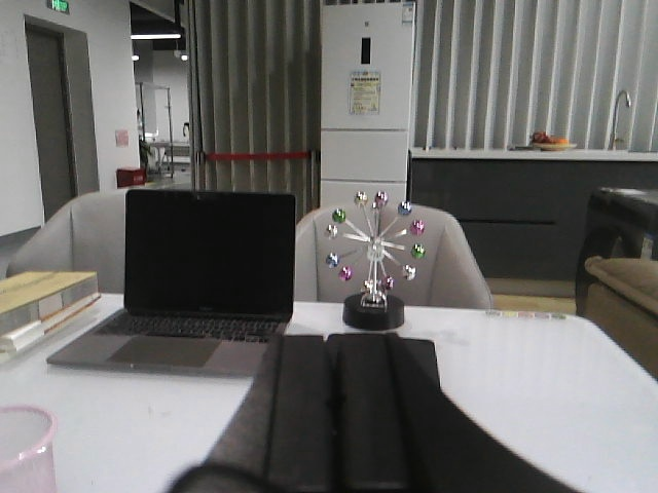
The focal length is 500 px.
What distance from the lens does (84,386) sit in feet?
2.070

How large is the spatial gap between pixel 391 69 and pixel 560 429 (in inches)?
113.44

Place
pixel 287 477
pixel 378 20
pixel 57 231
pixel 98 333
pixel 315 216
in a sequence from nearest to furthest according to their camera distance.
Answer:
pixel 287 477, pixel 98 333, pixel 315 216, pixel 57 231, pixel 378 20

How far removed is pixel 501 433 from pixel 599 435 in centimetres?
10.2

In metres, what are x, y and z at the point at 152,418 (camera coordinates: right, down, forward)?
(-0.191, 0.203, 0.562)

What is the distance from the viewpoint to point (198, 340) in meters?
0.747

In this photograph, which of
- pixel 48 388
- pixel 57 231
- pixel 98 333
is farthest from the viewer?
pixel 57 231

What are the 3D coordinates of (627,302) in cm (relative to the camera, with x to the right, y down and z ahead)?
(82.5, 18.5, 139.6)

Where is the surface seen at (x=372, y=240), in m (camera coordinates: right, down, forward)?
(0.077, 0.010, 0.826)

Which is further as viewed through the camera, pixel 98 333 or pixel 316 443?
pixel 98 333

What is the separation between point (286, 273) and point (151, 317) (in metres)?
0.231

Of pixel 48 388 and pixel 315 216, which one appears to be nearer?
pixel 48 388

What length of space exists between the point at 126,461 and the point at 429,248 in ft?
2.294

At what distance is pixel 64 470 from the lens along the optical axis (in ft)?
1.567

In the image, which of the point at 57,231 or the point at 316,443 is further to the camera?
the point at 57,231

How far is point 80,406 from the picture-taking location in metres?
0.588

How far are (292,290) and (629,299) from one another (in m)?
1.038

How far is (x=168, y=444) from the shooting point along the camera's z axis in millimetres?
517

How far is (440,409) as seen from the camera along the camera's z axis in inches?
3.44

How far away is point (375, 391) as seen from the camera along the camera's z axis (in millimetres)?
96

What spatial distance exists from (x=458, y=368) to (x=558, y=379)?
0.409 feet

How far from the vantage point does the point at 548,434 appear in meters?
0.536

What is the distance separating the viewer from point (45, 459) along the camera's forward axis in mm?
369
